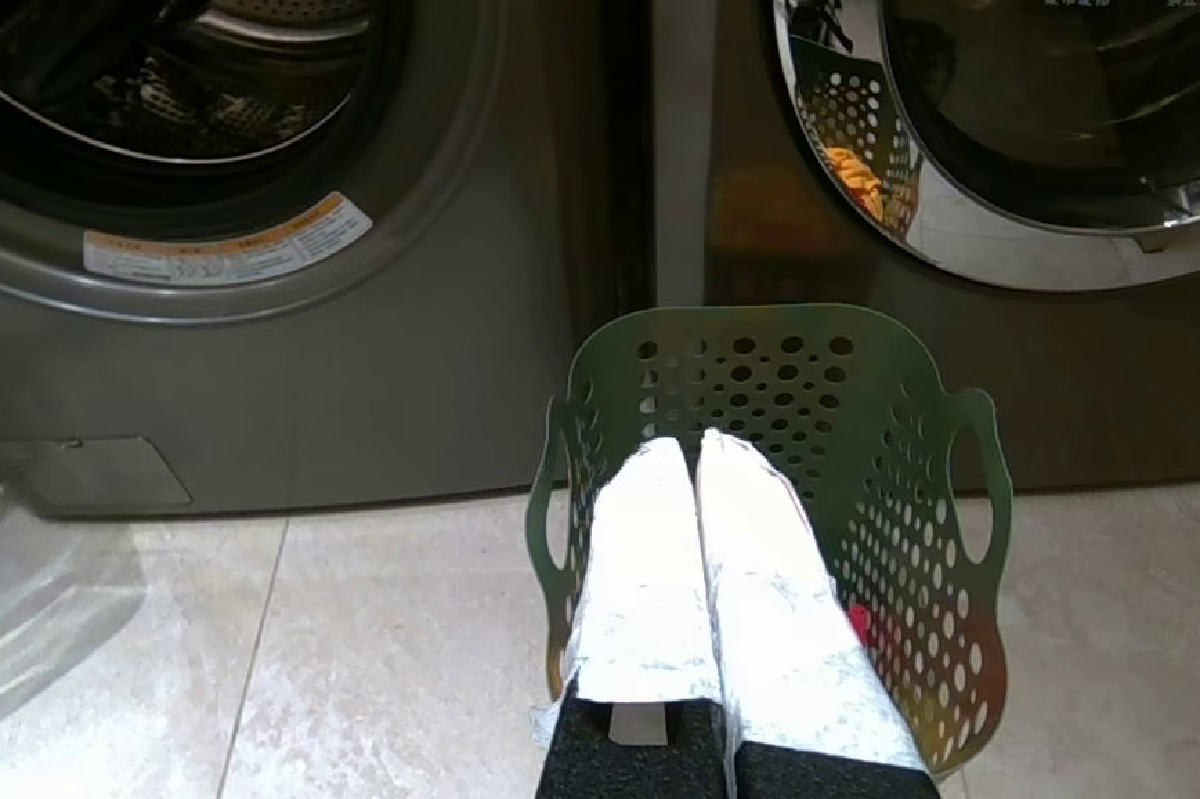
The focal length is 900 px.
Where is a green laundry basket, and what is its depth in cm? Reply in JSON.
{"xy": [809, 378], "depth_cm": 78.5}
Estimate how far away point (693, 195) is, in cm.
71.6
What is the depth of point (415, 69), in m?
0.667
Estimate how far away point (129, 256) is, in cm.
76.7
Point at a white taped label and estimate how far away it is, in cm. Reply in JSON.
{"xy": [256, 257], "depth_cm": 77.3}
